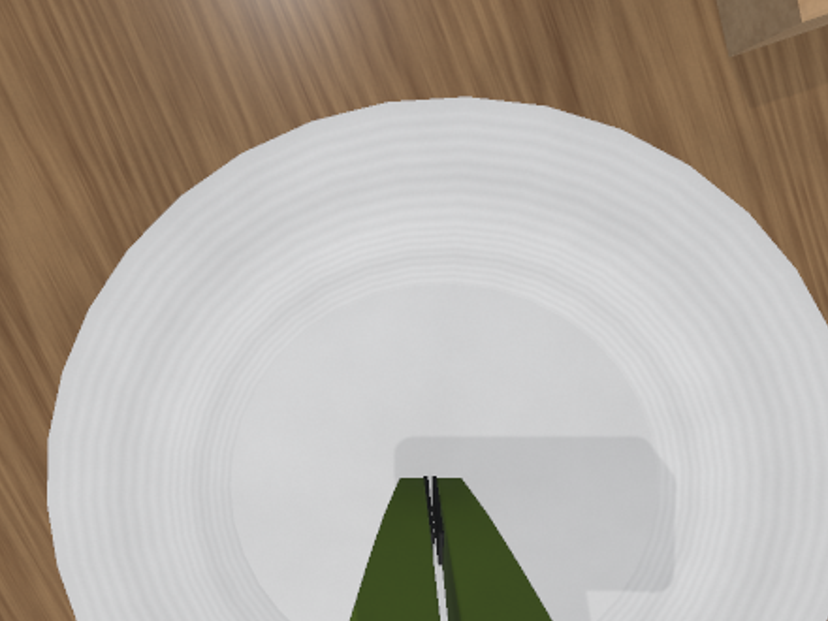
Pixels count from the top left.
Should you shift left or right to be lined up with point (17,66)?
left

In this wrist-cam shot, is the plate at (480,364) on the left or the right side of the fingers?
right

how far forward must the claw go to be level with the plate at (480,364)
1.0 cm

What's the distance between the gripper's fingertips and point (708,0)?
14.7 cm

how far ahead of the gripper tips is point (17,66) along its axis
3.2 cm

